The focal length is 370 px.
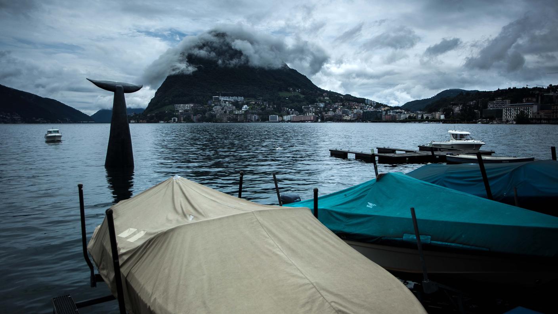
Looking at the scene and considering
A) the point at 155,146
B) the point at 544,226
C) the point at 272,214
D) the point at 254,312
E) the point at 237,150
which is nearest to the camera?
the point at 254,312

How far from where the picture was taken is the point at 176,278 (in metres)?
5.63

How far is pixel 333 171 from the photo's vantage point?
109 feet

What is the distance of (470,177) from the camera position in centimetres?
1512

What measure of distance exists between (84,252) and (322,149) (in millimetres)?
47498

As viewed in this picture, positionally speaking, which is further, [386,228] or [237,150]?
[237,150]

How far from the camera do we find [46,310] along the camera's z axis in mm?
9219

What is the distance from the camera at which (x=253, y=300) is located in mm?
5059

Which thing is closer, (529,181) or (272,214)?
(272,214)

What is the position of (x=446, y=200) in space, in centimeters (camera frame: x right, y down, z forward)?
(486, 126, 1073)

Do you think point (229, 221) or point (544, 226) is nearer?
point (229, 221)

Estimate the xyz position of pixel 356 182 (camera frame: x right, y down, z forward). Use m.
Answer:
(5.84, 1.89, 27.75)

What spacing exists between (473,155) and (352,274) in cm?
3616

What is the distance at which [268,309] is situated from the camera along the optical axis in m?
4.89

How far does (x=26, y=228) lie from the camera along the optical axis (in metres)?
15.9

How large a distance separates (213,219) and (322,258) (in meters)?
2.06

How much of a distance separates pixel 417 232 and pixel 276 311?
4712 millimetres

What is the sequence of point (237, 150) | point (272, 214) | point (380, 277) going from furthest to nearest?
point (237, 150) → point (272, 214) → point (380, 277)

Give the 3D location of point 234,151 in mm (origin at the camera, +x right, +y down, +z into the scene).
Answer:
(-6500, -830, 53438)

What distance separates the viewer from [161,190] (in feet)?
31.4

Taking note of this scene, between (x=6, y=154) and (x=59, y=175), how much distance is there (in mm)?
26485

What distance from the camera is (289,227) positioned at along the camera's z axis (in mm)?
6730

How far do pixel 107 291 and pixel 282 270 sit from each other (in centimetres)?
707
